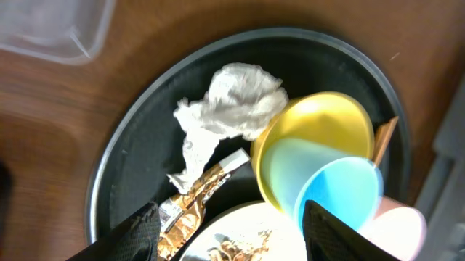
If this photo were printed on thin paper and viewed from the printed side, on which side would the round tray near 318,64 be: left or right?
right
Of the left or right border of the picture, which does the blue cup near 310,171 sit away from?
left
